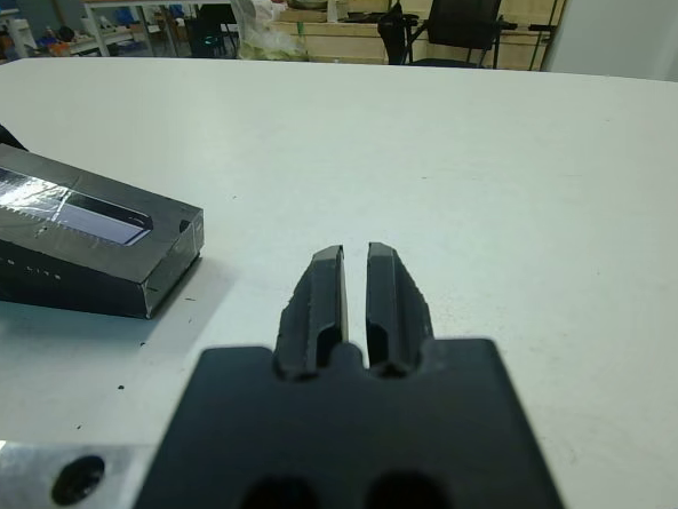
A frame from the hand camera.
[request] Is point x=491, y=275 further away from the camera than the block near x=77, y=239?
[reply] yep
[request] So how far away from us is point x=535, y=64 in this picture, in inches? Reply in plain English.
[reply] 89.3 in.
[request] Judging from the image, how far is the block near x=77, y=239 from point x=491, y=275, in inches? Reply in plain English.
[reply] Straight line: 7.7 in.
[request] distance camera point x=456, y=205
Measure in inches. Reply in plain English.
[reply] It's roughly 9.1 in from the lens.
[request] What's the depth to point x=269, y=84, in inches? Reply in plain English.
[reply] 19.6 in from the camera.
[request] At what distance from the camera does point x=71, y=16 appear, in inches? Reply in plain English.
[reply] That's 140.2 in.
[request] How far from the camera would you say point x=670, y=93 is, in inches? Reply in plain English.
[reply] About 17.5 in from the camera.
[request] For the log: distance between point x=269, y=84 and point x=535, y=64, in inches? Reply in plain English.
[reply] Somewhere around 98.6 in.
